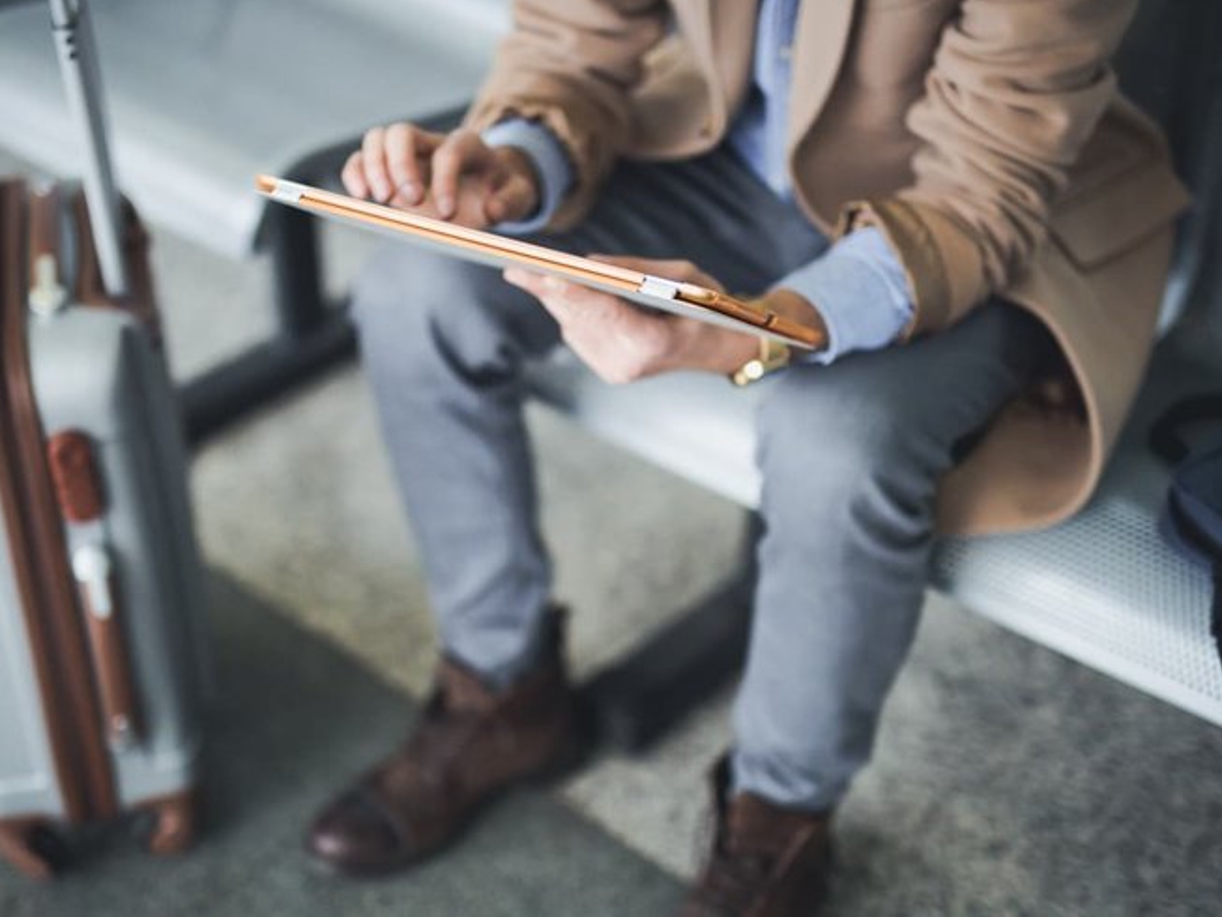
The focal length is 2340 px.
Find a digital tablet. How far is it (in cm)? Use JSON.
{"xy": [541, 264], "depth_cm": 111.9}
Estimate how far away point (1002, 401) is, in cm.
134.5
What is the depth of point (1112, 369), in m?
1.321
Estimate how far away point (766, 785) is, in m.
1.406
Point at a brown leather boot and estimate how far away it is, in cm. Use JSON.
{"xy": [453, 764], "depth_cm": 150.5}
